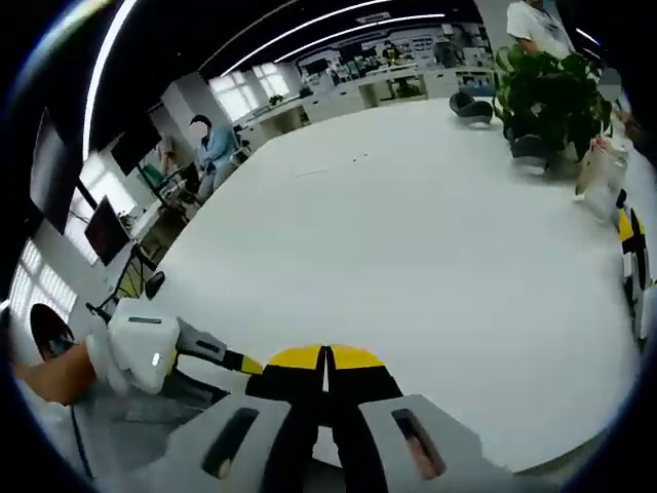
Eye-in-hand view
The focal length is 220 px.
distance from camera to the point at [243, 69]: 3.41 m
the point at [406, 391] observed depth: 0.17 m
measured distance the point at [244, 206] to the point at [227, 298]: 0.32 m
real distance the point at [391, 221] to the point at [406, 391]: 0.25 m
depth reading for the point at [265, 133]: 2.54 m
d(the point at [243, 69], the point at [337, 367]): 5.62 m
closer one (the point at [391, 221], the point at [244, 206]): the point at [391, 221]
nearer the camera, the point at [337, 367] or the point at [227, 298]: the point at [337, 367]
